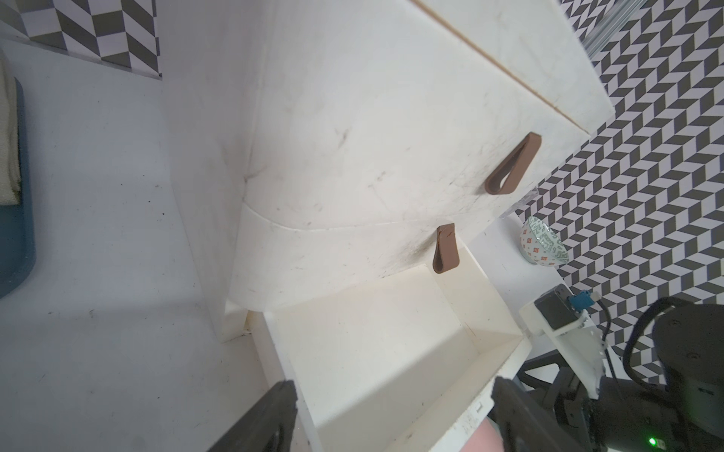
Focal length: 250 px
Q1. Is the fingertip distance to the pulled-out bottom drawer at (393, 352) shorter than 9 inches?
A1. Yes.

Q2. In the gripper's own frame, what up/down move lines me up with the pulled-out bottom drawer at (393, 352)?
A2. 5.1 inches down.

